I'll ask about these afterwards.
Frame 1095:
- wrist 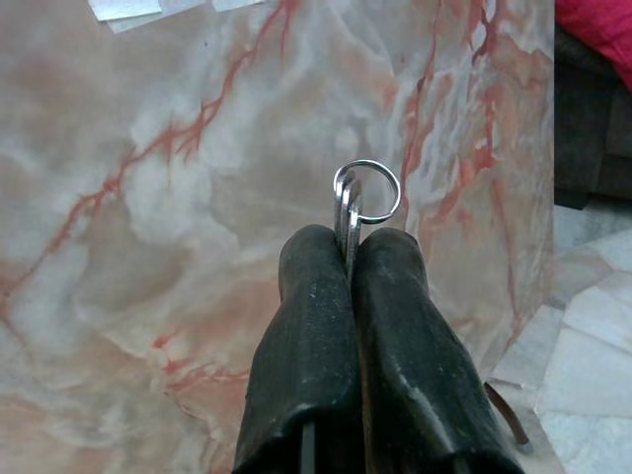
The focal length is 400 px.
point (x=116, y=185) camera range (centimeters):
22.3
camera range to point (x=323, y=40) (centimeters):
28.3
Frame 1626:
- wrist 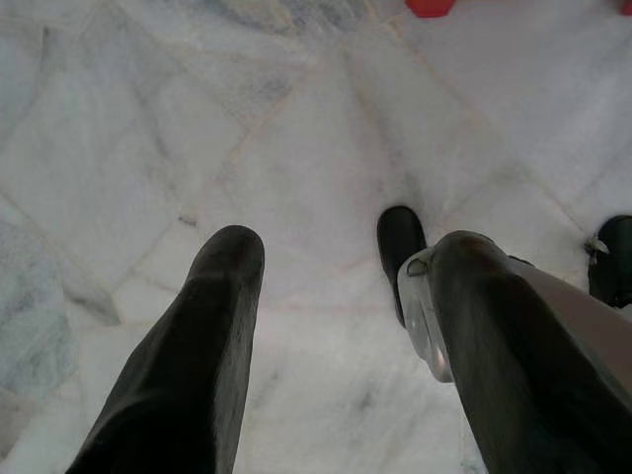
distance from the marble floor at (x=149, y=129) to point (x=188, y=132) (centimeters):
7.0
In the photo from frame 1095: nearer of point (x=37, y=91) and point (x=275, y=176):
point (x=37, y=91)
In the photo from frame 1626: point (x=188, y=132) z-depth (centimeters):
66.5
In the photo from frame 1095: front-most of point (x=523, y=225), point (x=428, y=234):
point (x=428, y=234)
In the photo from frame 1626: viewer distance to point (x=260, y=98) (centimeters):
64.3
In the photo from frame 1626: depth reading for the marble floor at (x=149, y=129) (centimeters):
67.4
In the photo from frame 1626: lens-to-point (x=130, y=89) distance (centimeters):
67.1
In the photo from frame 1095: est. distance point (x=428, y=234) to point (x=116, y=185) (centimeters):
31.3
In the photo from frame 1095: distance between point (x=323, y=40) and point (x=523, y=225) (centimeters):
44.7
